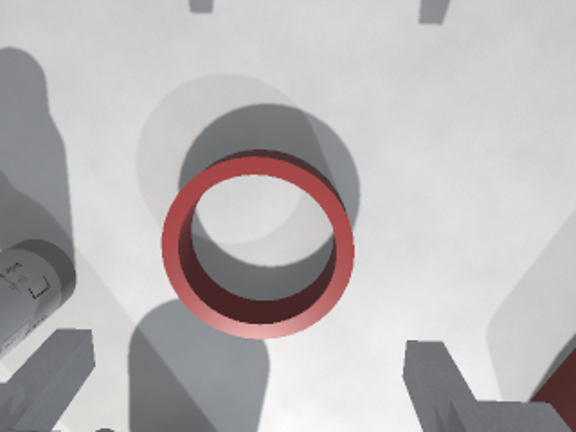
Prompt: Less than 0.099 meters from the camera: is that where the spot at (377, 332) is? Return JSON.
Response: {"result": false}

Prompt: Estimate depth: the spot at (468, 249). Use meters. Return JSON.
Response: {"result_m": 0.22}

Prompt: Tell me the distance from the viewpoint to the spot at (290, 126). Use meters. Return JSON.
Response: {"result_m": 0.21}

